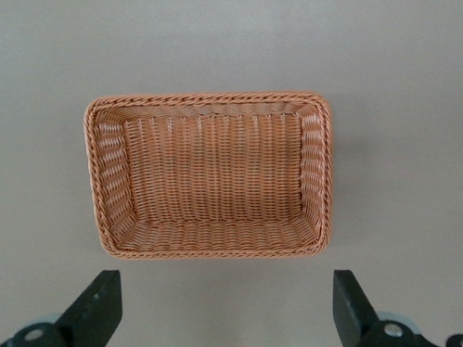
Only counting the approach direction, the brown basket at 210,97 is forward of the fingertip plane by 32.6 cm.
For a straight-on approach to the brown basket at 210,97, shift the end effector 4.4 cm left and 9.3 cm up.
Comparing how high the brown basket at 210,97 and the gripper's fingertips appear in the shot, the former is higher.
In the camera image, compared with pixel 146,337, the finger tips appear higher.
